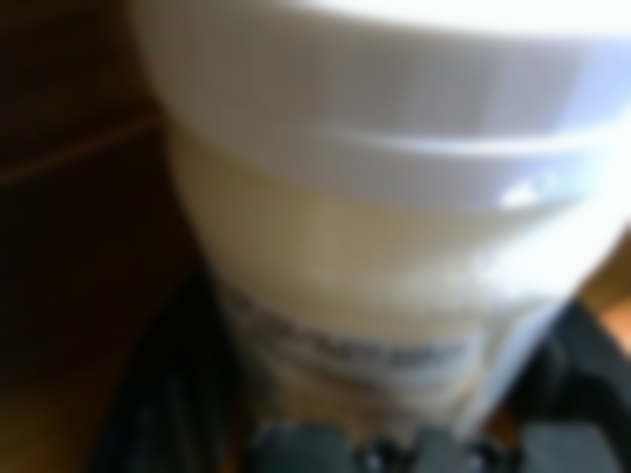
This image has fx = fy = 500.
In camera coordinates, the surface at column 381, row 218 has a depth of 2.1in.
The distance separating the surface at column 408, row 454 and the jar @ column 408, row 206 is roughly 1.2in.
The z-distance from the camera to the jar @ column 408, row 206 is 2.1in.
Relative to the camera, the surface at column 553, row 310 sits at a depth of 2.4in.
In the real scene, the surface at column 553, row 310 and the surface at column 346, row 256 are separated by 1.1in, point to point.
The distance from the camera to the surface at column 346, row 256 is 2.1in.
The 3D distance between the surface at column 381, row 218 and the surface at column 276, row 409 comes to 1.6in.
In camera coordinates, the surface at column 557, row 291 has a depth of 2.3in.
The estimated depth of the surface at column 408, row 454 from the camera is 2.3in.
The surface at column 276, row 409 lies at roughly 3.1in from the camera.
